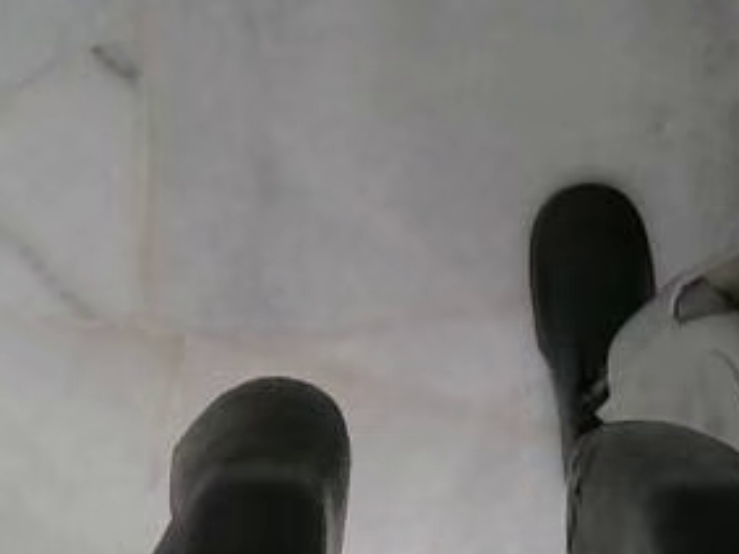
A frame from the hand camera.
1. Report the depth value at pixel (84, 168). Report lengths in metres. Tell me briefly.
0.657 m from the camera.
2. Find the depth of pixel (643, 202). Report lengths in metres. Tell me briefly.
Around 0.646 m.
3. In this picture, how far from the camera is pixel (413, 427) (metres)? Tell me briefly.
0.660 m.
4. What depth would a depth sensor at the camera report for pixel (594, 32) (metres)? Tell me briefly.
About 0.632 m.
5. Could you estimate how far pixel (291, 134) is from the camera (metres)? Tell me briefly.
I'd say 0.648 m.
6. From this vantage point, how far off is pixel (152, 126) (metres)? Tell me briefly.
Roughly 0.652 m from the viewpoint.
